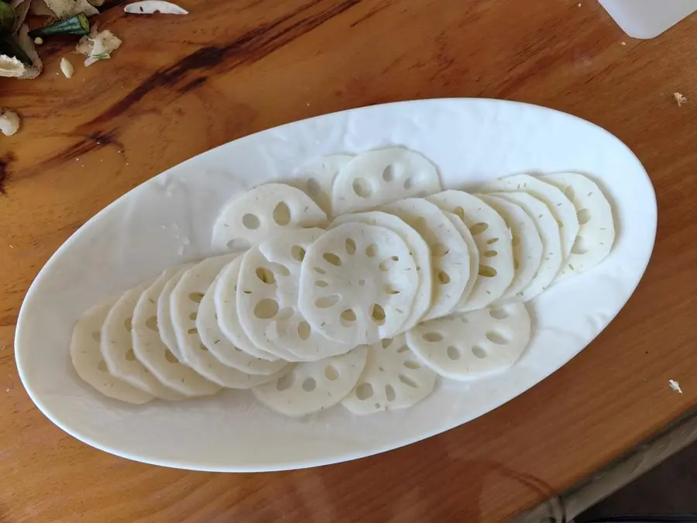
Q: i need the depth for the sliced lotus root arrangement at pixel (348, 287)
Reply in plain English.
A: 490 mm.
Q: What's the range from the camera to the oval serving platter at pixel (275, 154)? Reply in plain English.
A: Roughly 488 mm.
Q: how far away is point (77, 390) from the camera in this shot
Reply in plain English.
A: Roughly 471 mm.
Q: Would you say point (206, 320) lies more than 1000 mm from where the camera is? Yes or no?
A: No
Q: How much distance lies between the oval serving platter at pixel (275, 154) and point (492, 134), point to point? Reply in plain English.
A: approx 116 mm
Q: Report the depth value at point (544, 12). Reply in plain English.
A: Roughly 525 mm.
